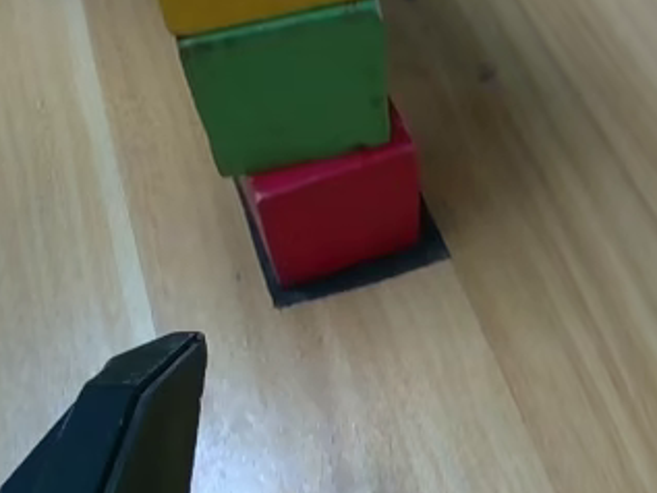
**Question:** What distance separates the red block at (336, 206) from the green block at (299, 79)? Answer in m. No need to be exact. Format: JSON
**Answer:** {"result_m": 0.04}

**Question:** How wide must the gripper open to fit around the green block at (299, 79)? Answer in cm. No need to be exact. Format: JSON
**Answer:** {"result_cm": 4}

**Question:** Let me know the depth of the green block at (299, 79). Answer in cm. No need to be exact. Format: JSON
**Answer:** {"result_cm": 16}

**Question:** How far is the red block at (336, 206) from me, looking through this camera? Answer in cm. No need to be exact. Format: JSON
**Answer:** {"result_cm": 19}

